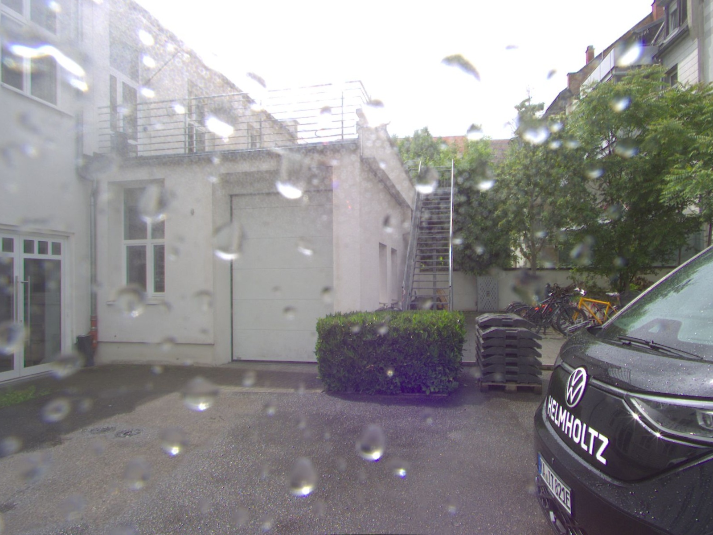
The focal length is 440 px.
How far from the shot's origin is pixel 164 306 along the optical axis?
8859mm

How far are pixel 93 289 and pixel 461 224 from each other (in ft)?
44.7

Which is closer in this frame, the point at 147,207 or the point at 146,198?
the point at 146,198

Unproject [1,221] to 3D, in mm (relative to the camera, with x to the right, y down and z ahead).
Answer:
(-5962, -737, 7610)

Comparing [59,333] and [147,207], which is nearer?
[59,333]

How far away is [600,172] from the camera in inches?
516

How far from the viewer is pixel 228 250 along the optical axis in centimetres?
922

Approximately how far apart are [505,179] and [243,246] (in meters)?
8.30

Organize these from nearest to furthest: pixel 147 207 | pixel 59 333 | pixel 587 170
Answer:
pixel 59 333
pixel 147 207
pixel 587 170

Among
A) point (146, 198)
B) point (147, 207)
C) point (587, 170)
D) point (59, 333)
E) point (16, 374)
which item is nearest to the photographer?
point (16, 374)

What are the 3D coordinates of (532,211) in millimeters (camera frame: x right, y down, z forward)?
(5501, -1696, 13511)

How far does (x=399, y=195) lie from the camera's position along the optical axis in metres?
11.5

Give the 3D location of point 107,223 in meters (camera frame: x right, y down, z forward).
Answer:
(-5.13, -0.87, 9.27)

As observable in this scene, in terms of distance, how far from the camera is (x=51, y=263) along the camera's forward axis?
30.0 ft

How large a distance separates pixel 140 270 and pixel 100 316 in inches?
50.0

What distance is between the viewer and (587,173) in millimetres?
13217

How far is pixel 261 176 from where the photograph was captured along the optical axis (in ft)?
29.3

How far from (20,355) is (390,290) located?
7.57m

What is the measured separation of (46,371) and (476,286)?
14.9 meters

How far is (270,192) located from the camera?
29.8 feet

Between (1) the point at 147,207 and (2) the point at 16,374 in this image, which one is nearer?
(2) the point at 16,374

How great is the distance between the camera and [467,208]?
60.2 feet

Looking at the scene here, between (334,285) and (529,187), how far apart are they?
8.79 meters
